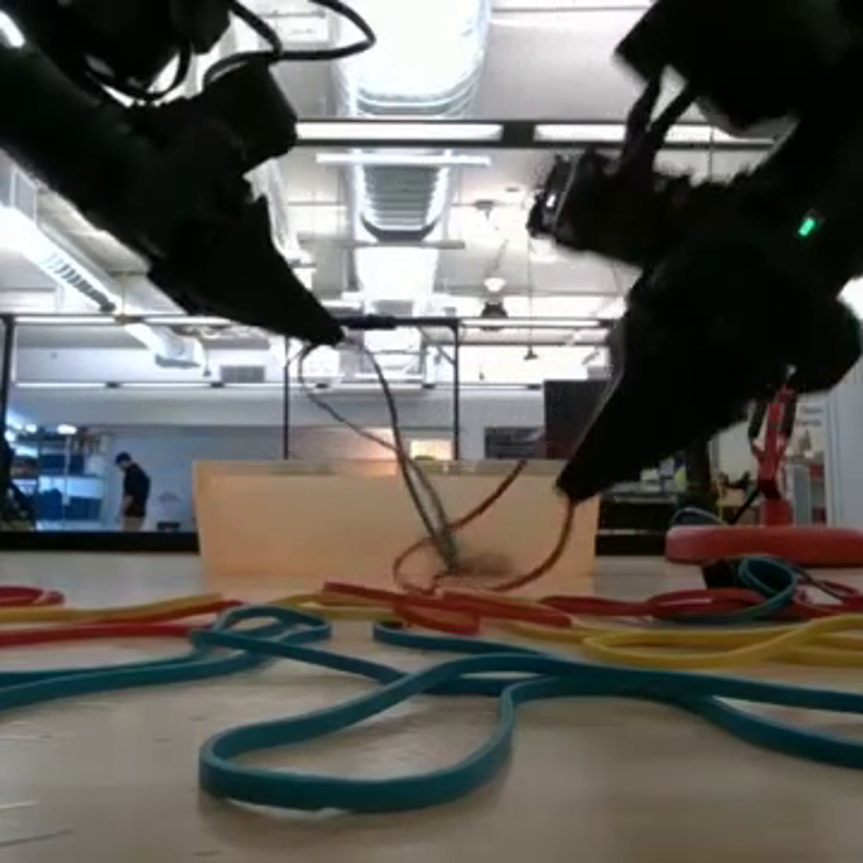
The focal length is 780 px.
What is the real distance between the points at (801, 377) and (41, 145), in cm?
34.2
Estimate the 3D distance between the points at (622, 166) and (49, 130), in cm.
26.2
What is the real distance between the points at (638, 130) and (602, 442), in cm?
11.8
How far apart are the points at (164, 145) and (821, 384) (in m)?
0.250
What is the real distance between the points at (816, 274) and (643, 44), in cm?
13.5
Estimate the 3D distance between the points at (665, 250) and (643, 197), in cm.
3.3
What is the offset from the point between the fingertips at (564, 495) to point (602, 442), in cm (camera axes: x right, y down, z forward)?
1.2, -2.2, -1.4
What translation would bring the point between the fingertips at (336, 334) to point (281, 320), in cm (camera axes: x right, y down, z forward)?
-2.7, -0.5, -1.5
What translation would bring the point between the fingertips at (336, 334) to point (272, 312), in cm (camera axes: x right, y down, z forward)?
-3.1, -0.9, -1.7
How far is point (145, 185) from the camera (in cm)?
30.8
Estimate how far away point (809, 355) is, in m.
0.226
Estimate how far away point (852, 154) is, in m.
0.286
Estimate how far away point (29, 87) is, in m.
0.366
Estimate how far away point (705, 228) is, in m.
0.233
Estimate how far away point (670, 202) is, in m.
0.289
